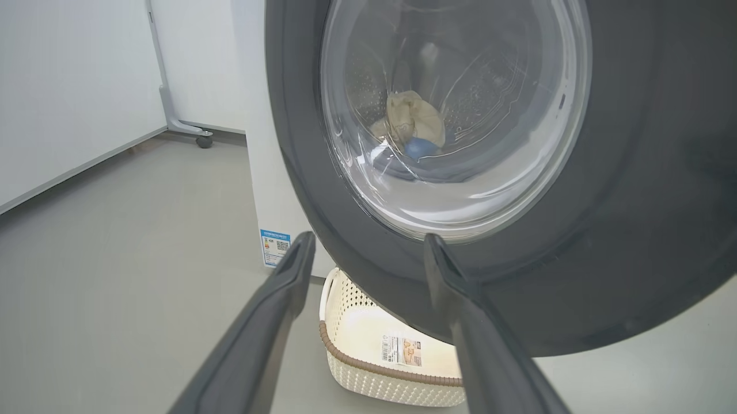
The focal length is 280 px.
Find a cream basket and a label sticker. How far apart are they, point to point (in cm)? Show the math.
Cream basket: at (357, 324), depth ~ 57.4 cm
Label sticker: at (400, 348), depth ~ 53.7 cm
Offset across the image ~ 9.1 cm
Depth offset = 57.4 - 53.7 = 3.7 cm
Distance = sqrt(offset across the image**2 + depth offset**2) = sqrt(9.1**2 + 3.7**2) = 9.8 cm
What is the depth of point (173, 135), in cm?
119.6
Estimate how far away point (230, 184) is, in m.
0.971
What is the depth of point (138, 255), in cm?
67.3
